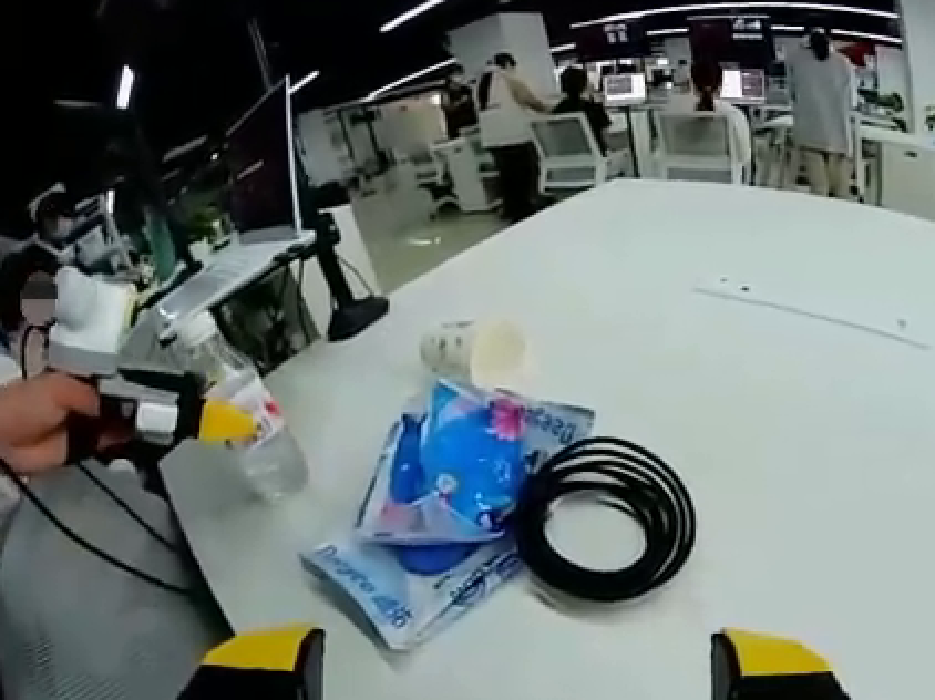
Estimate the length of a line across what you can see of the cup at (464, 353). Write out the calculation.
Real size ≈ 10.1 cm
Edge pixels: (419, 353), (526, 353)
Size in pixels = 526 - 419 = 107 px
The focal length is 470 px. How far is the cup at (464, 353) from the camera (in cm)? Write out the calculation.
Distance from the camera = focal length * real size / size in pixels = 470 * 10.1 / 107 = 44.4 cm
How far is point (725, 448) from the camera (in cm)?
31.8
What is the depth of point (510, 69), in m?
2.750
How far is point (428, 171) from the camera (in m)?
4.334
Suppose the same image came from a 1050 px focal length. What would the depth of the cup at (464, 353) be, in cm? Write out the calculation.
Distance from the camera = focal length * real size / size in pixels = 1050 * 10.1 / 107 = 99.1 cm
